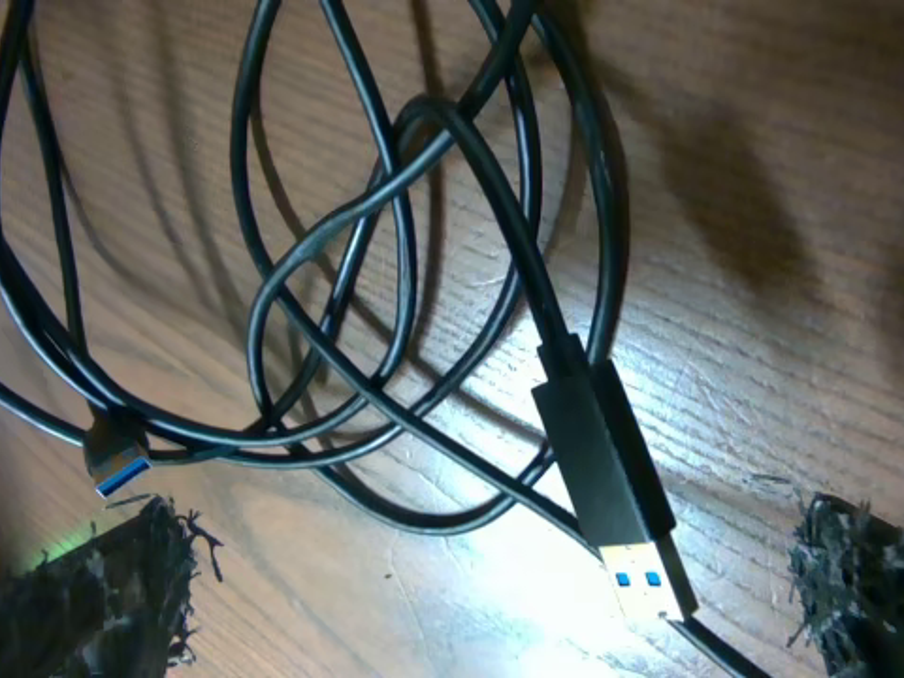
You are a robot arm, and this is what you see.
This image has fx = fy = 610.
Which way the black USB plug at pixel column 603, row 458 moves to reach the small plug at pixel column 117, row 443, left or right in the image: left.
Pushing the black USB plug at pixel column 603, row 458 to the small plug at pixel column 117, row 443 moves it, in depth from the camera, farther
